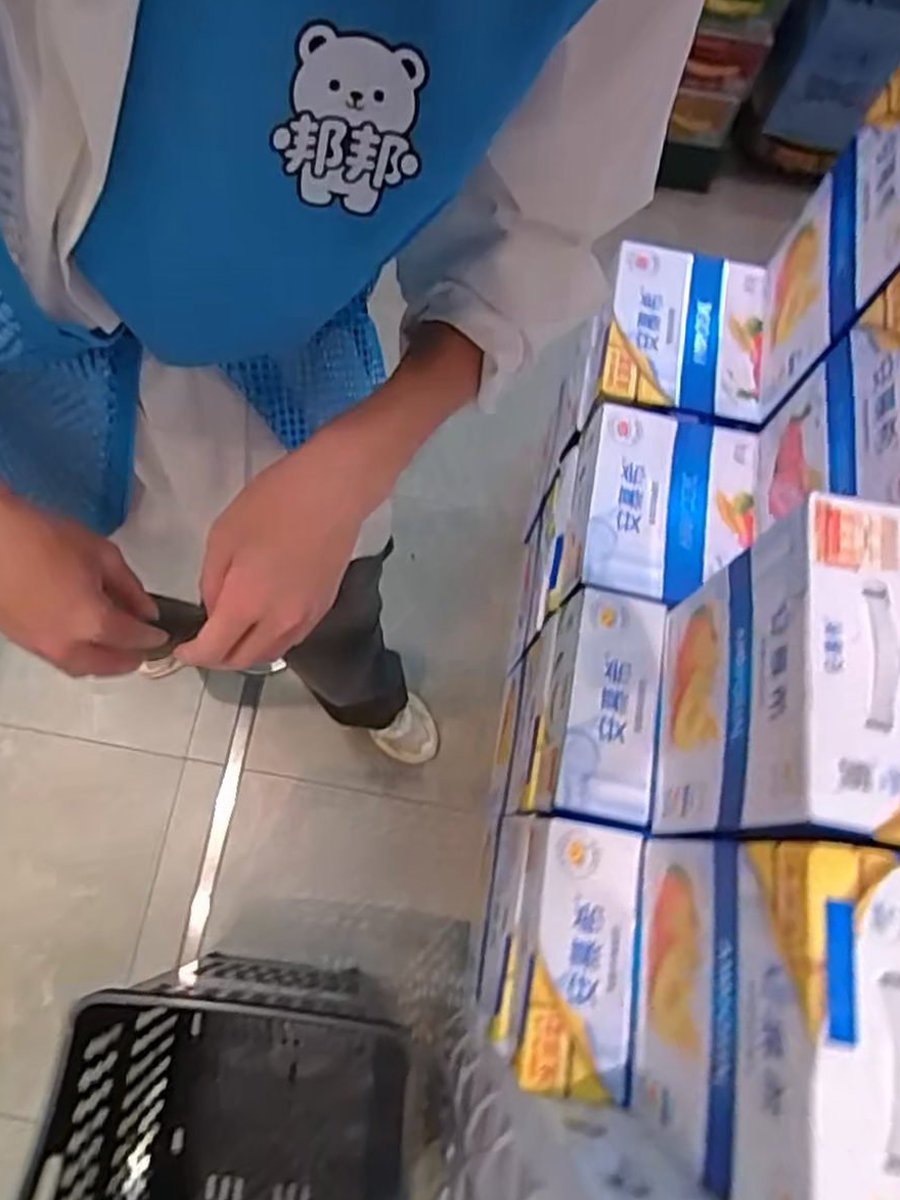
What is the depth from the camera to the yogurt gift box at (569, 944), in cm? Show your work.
Edge pixels: (566, 819), (549, 1096)
Real span parallel to the image plane ≈ 34.2 cm
Apparent span = √((566 - 549)² + (1096 - 819)²) = 278 px
Focal length ≈ 720 px
Distance = focal length · real span / apparent span = 720 · 34.2 / 278 = 88.6 cm
